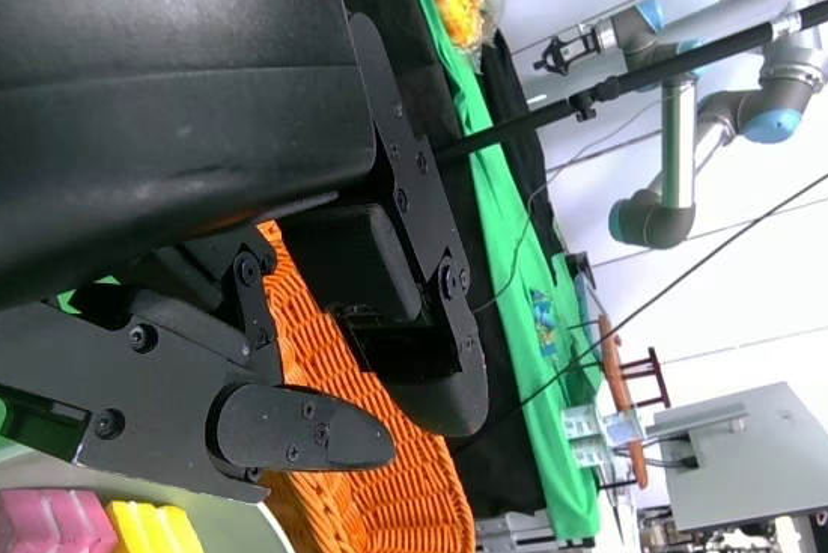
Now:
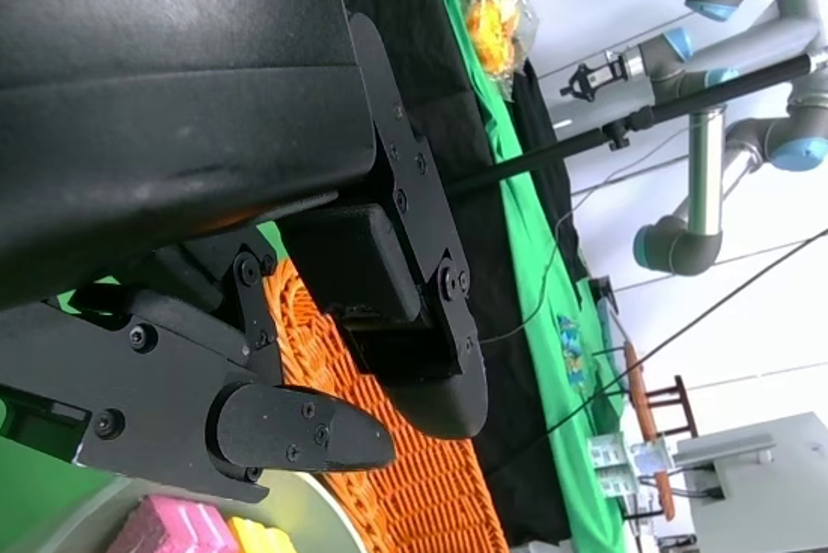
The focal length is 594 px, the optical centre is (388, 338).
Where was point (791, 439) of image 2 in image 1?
[763, 408]
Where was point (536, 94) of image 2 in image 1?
[509, 67]
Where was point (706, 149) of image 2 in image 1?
[679, 122]
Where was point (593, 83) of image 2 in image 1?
[567, 56]
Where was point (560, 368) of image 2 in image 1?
[533, 341]
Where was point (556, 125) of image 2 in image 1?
[530, 100]
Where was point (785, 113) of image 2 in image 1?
[757, 85]
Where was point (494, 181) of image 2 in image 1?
[463, 154]
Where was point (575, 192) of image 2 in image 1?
[551, 168]
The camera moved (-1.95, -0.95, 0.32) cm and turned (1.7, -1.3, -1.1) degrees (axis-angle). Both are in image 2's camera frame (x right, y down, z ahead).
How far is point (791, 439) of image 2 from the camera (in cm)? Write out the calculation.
Match in image 1: (763, 408)
Lens distortion: small
With the camera's turn undone = (763, 408) rotated by (-1.7, 1.3, 1.1) degrees = (782, 435)
Disparity in x = 782 − 791 = -9 px, too small to triangulate
Depth ≈ 134.9 cm
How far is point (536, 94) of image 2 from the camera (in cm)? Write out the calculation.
Match in image 1: (509, 67)
Lens distortion: small
With the camera's turn undone = (509, 67) rotated by (-1.7, 1.3, 1.1) degrees = (526, 89)
Disparity in x = 526 − 536 = -10 px
Pixels from centre = 526 − 388 = 138 px
Depth = (focal length × move right − pixels from centre × move ahead) / disparity = (594 × (-1.95) − 138 × 0.32) / (-10) = (-1158.3 − 44.16) / (-10) = -1202.46 / (-10) = 120.2 cm
